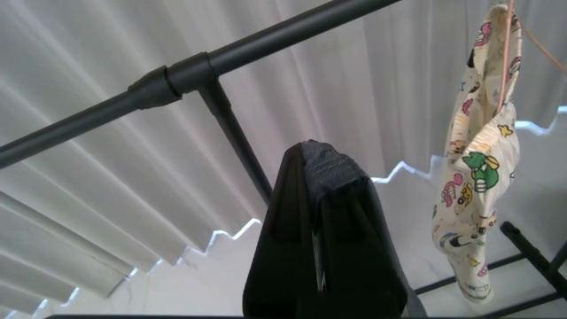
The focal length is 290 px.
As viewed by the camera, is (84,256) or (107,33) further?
(84,256)

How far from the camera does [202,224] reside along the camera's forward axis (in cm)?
139.2

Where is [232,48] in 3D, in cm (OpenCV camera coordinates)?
(-5.0, -11.4, 29.2)

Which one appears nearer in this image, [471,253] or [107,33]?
[471,253]

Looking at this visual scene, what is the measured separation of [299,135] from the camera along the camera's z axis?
1.152 m

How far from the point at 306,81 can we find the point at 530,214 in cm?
102.3

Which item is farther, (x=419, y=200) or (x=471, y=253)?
(x=419, y=200)

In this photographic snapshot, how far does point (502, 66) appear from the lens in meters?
0.372

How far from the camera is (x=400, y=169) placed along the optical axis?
142.4 centimetres

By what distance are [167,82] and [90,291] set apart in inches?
61.25

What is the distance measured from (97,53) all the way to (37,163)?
433 mm

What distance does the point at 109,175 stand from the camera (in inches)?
39.96

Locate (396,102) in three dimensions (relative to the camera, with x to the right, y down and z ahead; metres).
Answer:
(0.460, -0.237, 1.161)

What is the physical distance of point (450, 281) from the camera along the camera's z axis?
1064mm

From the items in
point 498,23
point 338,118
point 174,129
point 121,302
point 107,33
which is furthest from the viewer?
point 121,302

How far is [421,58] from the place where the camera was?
1015 millimetres

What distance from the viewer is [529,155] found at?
1266mm

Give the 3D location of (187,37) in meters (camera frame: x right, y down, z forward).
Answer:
(-0.262, -0.343, 0.800)

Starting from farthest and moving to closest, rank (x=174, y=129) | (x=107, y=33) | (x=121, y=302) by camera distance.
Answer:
(x=121, y=302), (x=174, y=129), (x=107, y=33)

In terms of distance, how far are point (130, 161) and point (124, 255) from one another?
58.5cm

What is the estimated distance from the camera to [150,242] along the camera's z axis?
1.307 metres

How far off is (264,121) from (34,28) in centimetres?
67.6

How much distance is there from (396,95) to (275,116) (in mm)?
490
